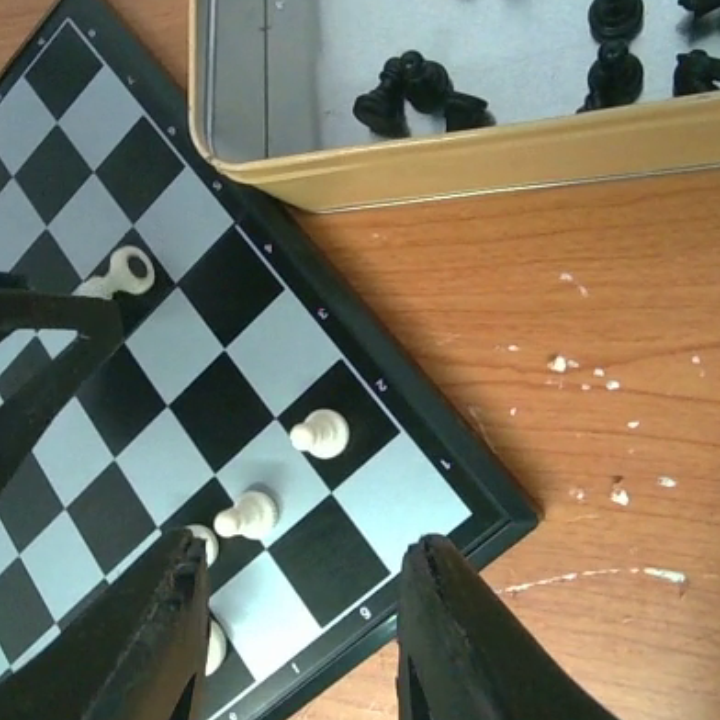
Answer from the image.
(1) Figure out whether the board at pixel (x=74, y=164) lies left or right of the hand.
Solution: I'm going with left.
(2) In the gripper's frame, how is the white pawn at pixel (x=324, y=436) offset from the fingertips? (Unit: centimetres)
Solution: You'd move 0.4cm right, 6.7cm down and 11.8cm forward.
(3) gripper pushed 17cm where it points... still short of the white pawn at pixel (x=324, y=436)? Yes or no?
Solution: no
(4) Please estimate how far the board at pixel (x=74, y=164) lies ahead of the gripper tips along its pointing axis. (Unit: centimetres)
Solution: 22.0cm forward.
